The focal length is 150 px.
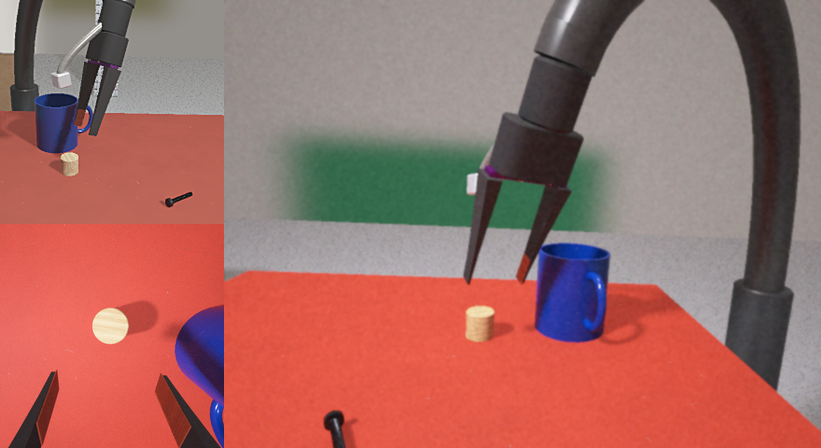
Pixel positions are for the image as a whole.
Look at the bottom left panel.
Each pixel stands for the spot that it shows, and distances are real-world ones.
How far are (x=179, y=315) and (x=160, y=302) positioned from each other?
0.081 feet

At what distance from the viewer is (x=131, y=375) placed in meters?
0.179

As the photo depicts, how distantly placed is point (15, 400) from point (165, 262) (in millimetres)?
247

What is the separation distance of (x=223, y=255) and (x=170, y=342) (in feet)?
0.331

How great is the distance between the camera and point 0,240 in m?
0.157

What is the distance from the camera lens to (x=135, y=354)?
0.575 feet

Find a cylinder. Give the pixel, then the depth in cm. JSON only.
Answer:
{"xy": [110, 325], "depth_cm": 13.8}

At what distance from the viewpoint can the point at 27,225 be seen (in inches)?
6.12

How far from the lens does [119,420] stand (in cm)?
18.8

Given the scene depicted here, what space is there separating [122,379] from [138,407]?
0.041m

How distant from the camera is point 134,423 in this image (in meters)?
0.188

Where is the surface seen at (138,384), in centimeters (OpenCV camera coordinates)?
(3.1, 5.7, 18.0)

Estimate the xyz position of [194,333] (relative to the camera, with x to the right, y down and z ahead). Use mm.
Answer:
(75, -2, 142)

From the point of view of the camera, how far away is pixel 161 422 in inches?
7.38

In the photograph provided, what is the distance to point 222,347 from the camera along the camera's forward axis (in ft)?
0.345
